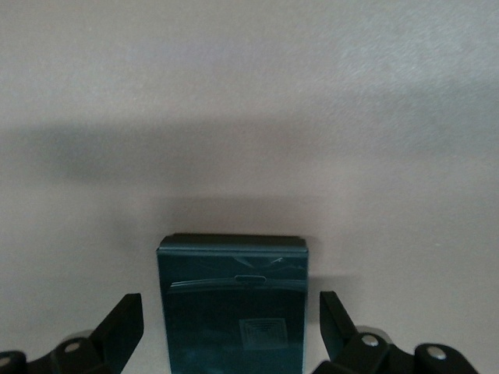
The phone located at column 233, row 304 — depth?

roughly 135 mm

